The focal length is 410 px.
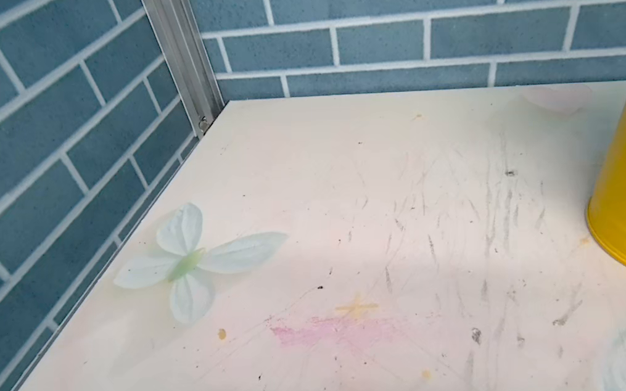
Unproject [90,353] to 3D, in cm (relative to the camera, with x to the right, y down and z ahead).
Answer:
(-13.1, 8.8, 24.4)

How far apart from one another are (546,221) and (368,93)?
0.716 feet

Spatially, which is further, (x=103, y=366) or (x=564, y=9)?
(x=564, y=9)

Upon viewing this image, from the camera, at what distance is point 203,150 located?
39.5 cm

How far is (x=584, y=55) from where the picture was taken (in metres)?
0.374

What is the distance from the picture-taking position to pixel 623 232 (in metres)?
0.211

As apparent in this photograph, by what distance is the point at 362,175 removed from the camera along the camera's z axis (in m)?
0.324

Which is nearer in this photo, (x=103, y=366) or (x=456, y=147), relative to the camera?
(x=103, y=366)

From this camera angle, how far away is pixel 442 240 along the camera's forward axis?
10.04 inches

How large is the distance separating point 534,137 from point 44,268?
1.294 ft

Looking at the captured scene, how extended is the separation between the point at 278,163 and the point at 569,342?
0.246m

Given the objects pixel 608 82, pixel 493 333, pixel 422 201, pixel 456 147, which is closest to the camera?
pixel 493 333

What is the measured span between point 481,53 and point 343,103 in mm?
136

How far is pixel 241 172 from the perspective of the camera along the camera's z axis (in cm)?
35.7

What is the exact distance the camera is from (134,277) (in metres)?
0.286

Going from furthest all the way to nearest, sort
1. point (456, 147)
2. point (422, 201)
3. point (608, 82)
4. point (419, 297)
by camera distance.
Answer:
point (608, 82) > point (456, 147) > point (422, 201) > point (419, 297)

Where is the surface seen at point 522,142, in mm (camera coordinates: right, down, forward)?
(160, -36, 315)

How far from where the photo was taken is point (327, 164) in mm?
343

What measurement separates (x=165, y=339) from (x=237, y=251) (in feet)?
0.232

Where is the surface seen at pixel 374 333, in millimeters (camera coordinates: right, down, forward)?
(33, 70, 213)

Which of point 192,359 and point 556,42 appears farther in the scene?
point 556,42

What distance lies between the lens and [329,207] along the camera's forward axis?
11.90 inches

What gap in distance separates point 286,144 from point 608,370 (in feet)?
0.925
